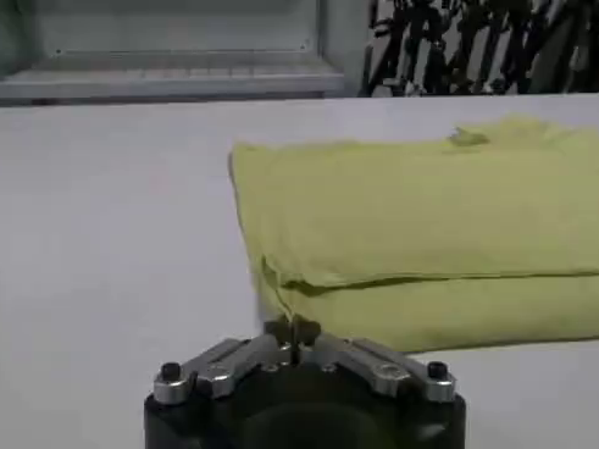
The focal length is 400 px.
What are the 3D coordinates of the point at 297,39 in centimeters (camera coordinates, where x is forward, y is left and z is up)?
(134.9, 1.1, 61.6)

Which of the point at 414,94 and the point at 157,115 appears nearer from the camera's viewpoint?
the point at 157,115

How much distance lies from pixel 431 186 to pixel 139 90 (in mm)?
863

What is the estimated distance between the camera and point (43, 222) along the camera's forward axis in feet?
1.038

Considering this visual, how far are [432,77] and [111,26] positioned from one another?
3.238ft

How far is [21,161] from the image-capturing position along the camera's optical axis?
415 mm

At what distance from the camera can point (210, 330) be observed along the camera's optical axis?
0.754 feet

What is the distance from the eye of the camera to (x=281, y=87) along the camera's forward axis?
3.464 ft

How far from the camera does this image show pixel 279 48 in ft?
4.420

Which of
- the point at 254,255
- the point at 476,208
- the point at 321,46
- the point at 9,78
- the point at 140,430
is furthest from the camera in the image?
the point at 321,46

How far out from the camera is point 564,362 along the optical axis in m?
0.226

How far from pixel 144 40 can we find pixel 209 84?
431 mm

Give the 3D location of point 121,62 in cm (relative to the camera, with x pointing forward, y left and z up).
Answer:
(115.4, 52.8, 47.9)

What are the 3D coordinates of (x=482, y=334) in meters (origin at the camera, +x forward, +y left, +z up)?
(0.237, -0.104, -0.063)

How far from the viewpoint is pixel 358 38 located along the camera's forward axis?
39.03 inches

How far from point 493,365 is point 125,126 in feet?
1.618

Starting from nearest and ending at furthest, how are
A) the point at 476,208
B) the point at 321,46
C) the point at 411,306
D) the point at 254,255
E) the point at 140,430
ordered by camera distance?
1. the point at 140,430
2. the point at 411,306
3. the point at 254,255
4. the point at 476,208
5. the point at 321,46

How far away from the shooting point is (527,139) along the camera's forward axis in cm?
51.2

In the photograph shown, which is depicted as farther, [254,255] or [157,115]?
[157,115]

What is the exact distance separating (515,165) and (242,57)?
3.302 feet

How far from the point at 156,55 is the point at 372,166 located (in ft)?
3.532

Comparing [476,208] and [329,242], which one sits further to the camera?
[476,208]

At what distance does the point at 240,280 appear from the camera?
0.270 metres
